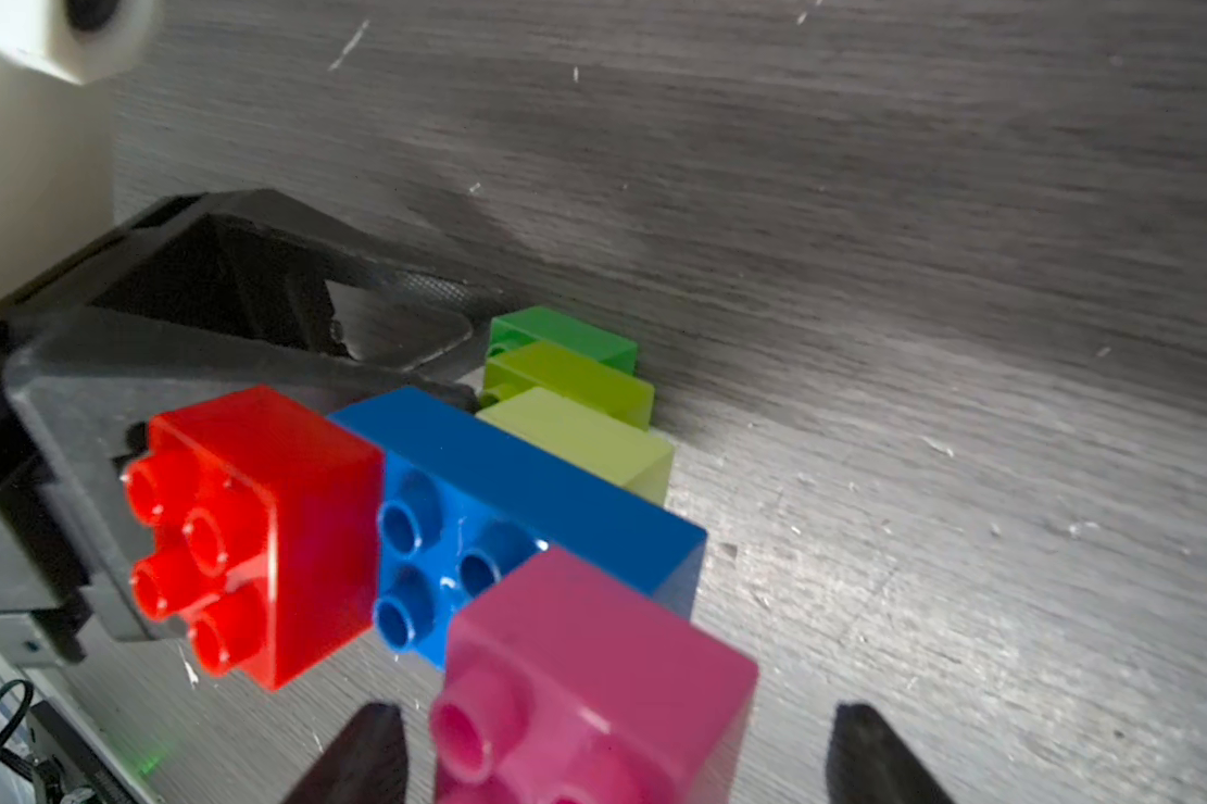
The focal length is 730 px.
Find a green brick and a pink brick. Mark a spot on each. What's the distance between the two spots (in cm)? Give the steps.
Green brick: pixel (601, 444), depth ≈ 13.4 cm
Pink brick: pixel (594, 703), depth ≈ 7.7 cm
Offset across the image ≈ 1.7 cm
Depth offset = 13.4 - 7.7 = 5.7 cm
Distance = sqrt(offset across the image^2 + depth offset^2) = sqrt(1.7^2 + 5.7^2) = 5.9 cm
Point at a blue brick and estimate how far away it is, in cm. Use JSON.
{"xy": [478, 499], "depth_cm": 10.5}
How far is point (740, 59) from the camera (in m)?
0.15
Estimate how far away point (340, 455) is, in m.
0.11
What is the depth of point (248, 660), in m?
0.11
